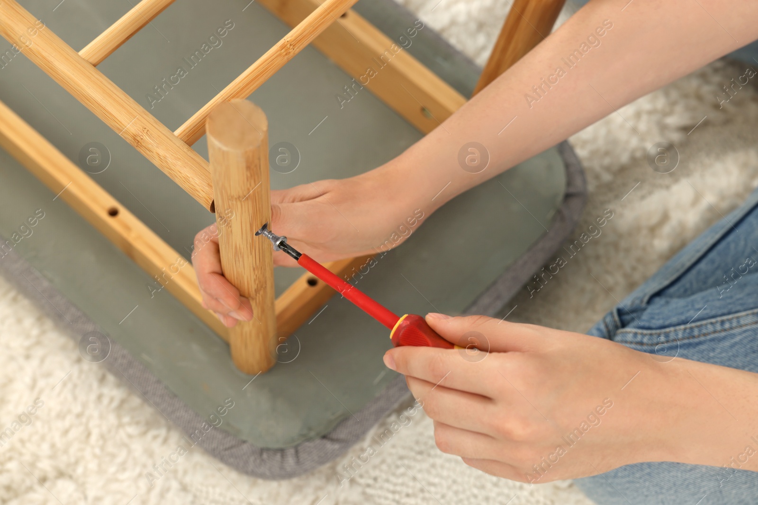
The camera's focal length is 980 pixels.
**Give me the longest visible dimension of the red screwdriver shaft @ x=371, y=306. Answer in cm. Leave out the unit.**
11.8

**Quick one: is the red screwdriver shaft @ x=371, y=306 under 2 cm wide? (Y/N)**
Y

